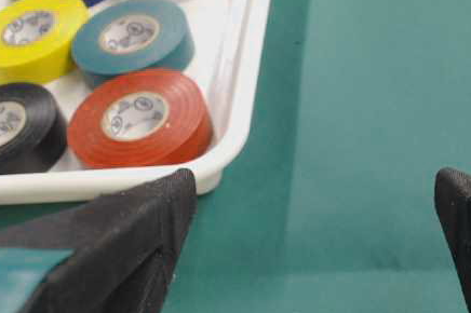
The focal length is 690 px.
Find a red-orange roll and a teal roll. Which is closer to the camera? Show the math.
Red-orange roll: at (146, 118), depth ≈ 39.2 cm
Teal roll: at (136, 35), depth ≈ 43.2 cm
Comparison: 39.2 < 43.2
Answer: red-orange roll
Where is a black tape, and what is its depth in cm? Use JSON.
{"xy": [36, 148], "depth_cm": 36.5}
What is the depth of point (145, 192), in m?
0.146
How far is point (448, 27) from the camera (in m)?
0.408
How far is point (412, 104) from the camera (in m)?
0.369
